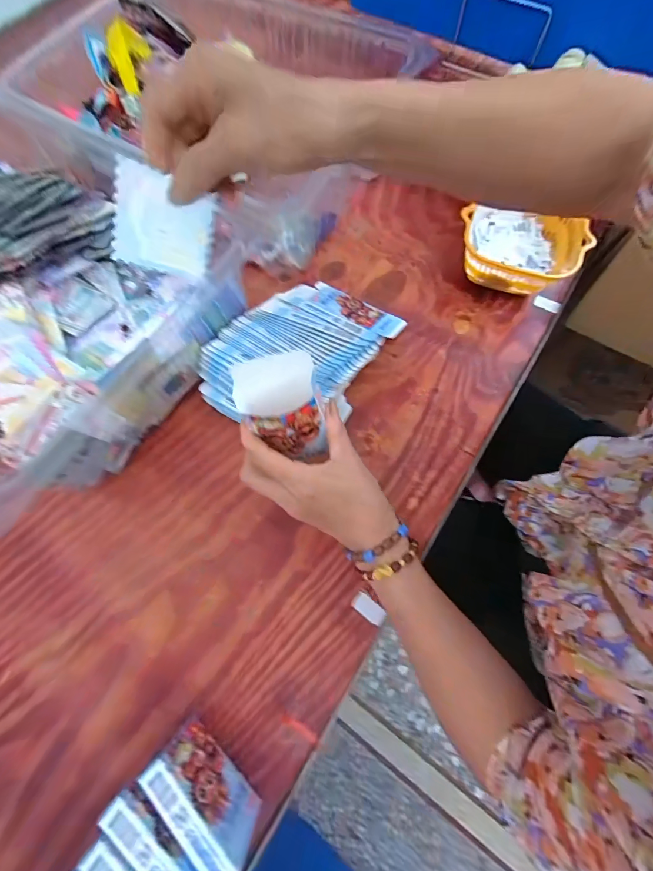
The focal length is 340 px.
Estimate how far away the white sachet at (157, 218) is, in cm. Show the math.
Opposite edges: (118, 156), (202, 277)
Actual size: about 10.5 cm
Size in pixels = sqrt((202 - 118)^2 + (277 - 156)^2) = 147 px
Distance = focal length * actual size / size in pixels = 340 * 10.5 / 147 = 24.3 cm
